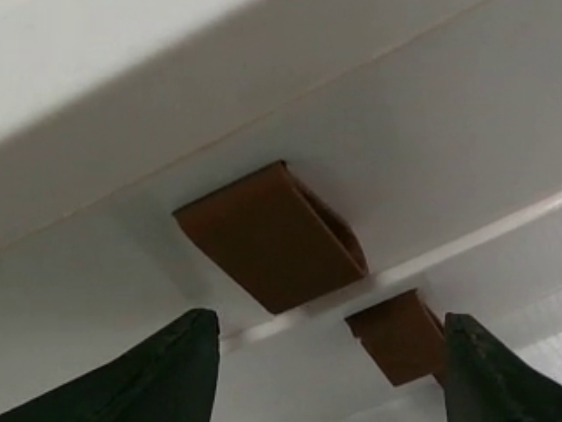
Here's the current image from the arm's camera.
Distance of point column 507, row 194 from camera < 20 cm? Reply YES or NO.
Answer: YES
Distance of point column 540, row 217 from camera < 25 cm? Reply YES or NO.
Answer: YES
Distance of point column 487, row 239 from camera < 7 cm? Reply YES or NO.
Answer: NO
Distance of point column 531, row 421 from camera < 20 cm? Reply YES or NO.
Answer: YES
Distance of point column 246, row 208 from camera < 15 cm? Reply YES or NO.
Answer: YES
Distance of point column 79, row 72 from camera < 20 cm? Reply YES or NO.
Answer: YES
